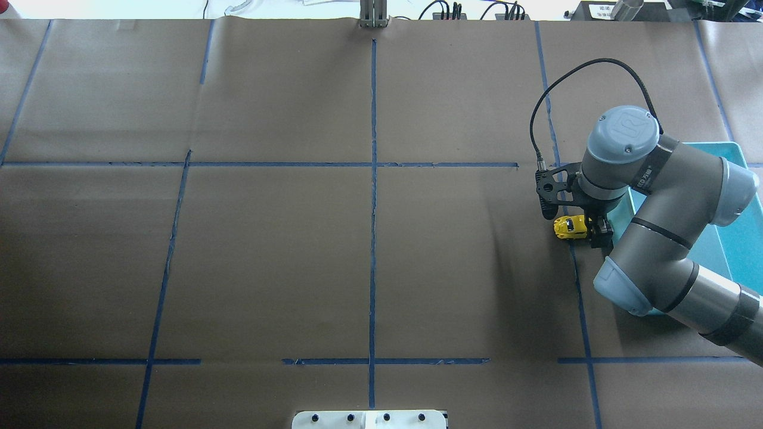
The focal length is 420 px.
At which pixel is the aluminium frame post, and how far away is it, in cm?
(373, 13), 99.3 cm
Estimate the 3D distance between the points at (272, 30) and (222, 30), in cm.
12.0
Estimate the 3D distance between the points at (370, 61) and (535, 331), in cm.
69.6
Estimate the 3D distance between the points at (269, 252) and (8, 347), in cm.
49.0
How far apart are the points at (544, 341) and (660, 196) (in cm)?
36.0
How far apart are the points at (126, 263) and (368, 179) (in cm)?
50.6
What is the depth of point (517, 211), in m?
0.863
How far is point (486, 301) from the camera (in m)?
0.793
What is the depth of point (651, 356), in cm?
76.6
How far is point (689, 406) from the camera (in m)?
0.736
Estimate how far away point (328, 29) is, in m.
1.029
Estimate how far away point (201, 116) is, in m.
0.935
